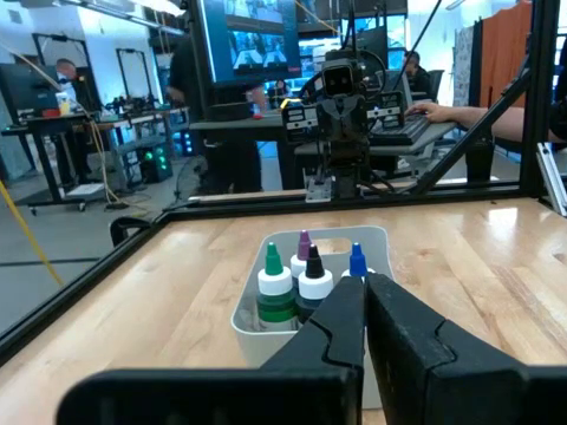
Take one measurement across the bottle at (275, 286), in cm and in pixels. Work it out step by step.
True span ≈ 2.8 cm
Opposite edges: (258, 289), (292, 285)
Apparent span = √((292 - 258)² + (289 - 285)²) = 34 px
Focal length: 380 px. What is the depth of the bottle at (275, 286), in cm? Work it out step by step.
Distance = focal length · true span / apparent span = 380 · 2.8 / 34 = 31.3 cm
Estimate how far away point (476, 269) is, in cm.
49.9
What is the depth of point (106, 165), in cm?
465.9
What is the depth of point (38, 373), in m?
0.376
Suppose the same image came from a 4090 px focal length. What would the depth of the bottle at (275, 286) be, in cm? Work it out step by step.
Distance = focal length · true span / apparent span = 4090 · 2.8 / 34 = 336.8 cm
